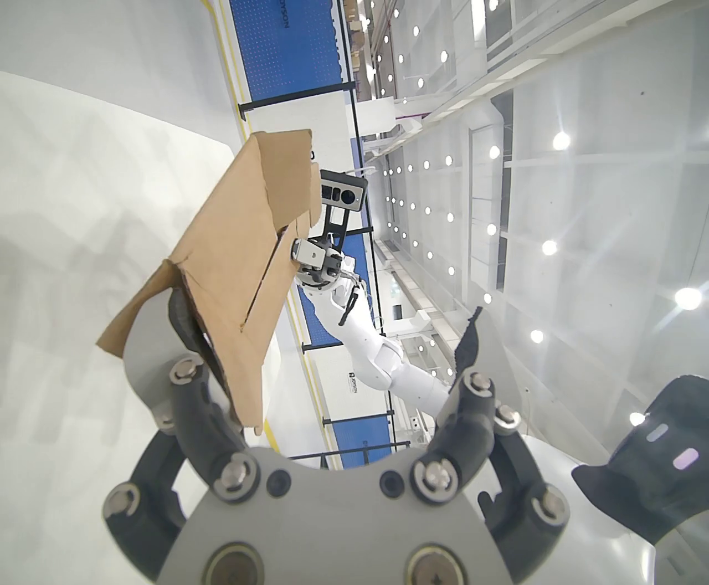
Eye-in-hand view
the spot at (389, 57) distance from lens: 5.17m
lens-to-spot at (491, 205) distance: 4.02m
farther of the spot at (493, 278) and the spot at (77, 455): the spot at (493, 278)
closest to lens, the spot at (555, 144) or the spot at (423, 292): the spot at (555, 144)
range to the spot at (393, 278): 6.13m
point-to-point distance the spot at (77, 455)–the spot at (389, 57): 7.19m
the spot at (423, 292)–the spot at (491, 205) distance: 2.59m
